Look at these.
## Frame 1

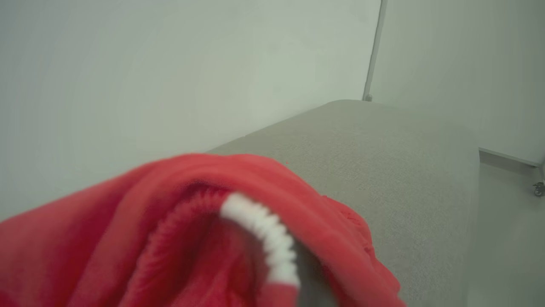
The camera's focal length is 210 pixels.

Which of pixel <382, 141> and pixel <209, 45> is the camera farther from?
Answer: pixel <382, 141>
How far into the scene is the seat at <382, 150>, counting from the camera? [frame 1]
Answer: approximately 461 millimeters
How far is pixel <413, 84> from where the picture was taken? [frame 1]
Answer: approximately 992 millimeters
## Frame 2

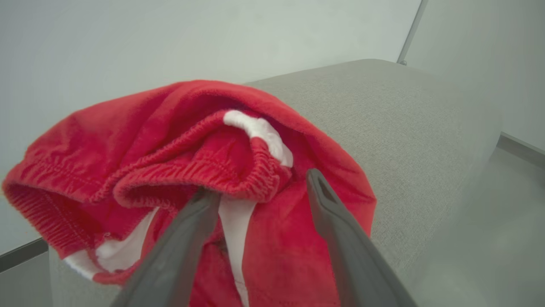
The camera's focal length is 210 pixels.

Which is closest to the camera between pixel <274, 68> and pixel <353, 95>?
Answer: pixel <353, 95>
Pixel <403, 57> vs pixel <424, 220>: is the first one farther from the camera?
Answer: yep
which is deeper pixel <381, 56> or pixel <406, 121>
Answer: pixel <381, 56>
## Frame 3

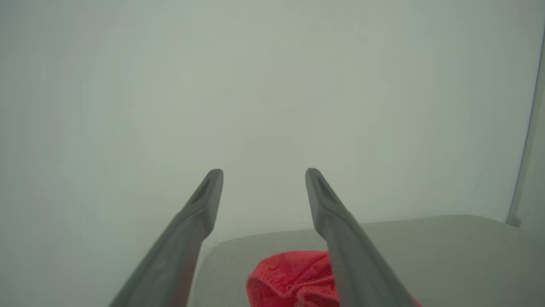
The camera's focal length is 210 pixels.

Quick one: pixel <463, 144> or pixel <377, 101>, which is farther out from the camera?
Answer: pixel <463, 144>
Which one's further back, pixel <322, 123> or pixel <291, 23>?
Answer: pixel <322, 123>
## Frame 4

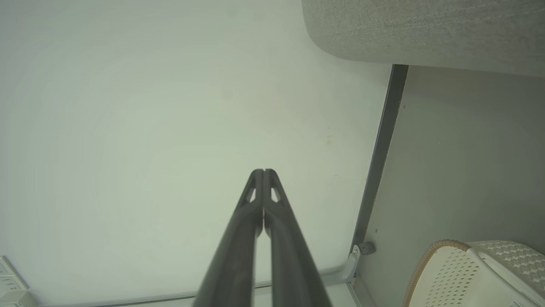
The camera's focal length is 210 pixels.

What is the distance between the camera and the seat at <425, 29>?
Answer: approximately 159 millimeters
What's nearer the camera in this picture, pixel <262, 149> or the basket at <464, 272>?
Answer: the basket at <464, 272>
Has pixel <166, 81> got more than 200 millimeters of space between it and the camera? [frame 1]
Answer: yep
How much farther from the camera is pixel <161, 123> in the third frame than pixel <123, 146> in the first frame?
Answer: 129 millimeters
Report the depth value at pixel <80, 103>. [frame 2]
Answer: approximately 398 millimeters
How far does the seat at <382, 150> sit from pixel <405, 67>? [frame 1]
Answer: approximately 792 millimeters
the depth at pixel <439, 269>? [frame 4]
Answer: approximately 395 millimeters
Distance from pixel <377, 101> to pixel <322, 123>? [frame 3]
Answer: approximately 196 millimeters
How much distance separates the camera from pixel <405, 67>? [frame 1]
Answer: approximately 977 millimeters
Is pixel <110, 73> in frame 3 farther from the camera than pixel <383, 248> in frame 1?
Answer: yep
